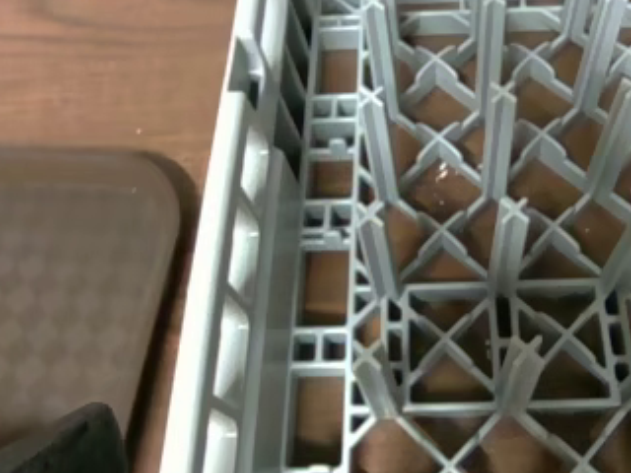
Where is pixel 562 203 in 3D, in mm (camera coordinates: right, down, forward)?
(126, -17, 312)

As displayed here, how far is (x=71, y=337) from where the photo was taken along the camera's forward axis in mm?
335

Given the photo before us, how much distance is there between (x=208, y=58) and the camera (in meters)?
0.406

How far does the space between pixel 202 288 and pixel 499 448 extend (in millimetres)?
145

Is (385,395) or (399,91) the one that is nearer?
(385,395)

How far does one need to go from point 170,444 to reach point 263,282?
8.2 centimetres

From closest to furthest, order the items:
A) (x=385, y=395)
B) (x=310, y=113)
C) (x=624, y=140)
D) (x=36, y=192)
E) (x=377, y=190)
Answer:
(x=385, y=395)
(x=624, y=140)
(x=377, y=190)
(x=310, y=113)
(x=36, y=192)

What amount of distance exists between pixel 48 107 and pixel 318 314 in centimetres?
21.9

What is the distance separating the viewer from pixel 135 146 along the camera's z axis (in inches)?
15.11

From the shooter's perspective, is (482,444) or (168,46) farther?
(168,46)

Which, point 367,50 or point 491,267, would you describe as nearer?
point 491,267

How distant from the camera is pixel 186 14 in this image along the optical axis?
42.6cm

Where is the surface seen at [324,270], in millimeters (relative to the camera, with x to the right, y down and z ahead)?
(6, 17, 320)

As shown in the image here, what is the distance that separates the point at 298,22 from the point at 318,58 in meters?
0.028

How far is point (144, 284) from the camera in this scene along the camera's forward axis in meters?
0.341

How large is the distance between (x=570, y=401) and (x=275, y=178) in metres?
0.161

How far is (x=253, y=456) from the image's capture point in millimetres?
242

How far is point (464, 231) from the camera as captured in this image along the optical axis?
0.311m

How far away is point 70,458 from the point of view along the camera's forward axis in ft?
0.290

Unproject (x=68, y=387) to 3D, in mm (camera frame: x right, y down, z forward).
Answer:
(-113, 70, 324)

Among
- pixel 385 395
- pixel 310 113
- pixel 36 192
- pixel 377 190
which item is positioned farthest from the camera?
pixel 36 192

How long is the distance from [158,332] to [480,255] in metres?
0.161

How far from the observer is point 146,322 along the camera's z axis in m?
0.330
